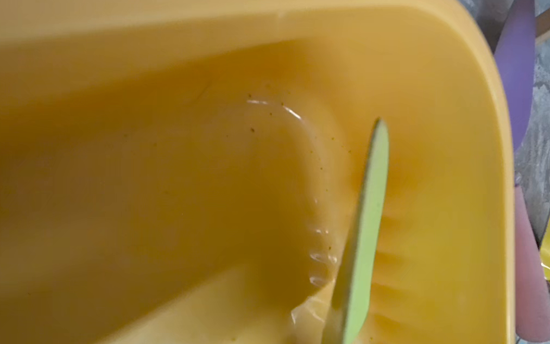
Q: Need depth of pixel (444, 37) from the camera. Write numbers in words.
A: three inches
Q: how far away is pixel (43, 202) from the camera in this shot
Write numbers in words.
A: four inches
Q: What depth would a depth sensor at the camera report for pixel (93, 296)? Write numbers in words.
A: four inches
